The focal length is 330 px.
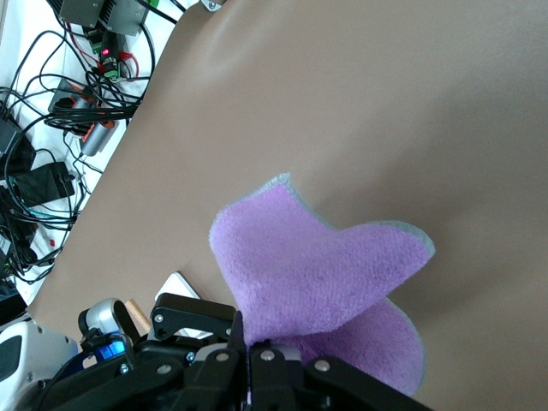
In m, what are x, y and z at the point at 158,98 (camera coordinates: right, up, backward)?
(-0.198, 0.182, -0.556)

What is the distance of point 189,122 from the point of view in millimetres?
536

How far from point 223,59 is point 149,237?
378 mm

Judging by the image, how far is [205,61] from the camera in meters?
0.489

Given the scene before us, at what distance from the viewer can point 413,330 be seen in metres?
0.170

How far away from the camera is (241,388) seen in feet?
0.405

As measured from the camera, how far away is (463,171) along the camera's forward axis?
0.363 meters

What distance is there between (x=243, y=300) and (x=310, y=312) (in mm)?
29

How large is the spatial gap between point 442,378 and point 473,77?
0.374 meters

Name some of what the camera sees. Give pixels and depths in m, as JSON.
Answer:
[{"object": "towel", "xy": [317, 273], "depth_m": 0.144}]

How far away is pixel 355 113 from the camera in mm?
404

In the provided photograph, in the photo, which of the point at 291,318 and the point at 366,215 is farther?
the point at 366,215

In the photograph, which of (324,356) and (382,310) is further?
(382,310)

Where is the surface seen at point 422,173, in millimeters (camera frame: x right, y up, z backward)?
(171, 39, -385)

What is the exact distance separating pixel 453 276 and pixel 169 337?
32.6 cm

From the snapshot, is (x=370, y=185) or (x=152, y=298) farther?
(x=152, y=298)

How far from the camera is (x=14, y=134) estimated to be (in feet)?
2.580

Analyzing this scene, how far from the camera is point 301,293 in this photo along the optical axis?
0.140 metres
